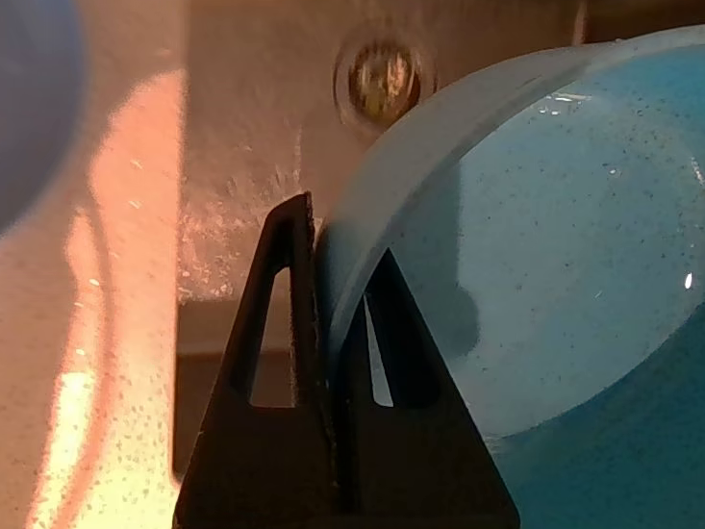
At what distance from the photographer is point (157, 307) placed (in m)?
0.336

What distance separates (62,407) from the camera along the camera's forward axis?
31.9 cm

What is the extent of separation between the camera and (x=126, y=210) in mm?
318

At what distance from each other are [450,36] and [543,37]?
0.112 meters

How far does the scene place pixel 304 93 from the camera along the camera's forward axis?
22.98 inches

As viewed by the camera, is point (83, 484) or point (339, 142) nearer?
point (83, 484)

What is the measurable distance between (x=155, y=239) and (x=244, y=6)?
1.009 feet

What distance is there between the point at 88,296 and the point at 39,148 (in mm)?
83

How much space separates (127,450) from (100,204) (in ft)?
0.466

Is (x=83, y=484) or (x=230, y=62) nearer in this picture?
(x=83, y=484)

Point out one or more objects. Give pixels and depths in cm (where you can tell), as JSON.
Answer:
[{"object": "teal-blue bowl", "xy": [600, 279]}, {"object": "grey-blue plate", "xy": [13, 86], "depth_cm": 27.1}]

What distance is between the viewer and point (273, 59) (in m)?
0.564

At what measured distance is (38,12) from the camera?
269 mm

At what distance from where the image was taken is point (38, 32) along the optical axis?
0.271 metres

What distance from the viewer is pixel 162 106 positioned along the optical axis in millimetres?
319

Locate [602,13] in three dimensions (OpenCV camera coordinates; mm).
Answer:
(246, -251, 652)

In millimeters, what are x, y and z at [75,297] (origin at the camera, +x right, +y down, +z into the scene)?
(-147, 18, 312)
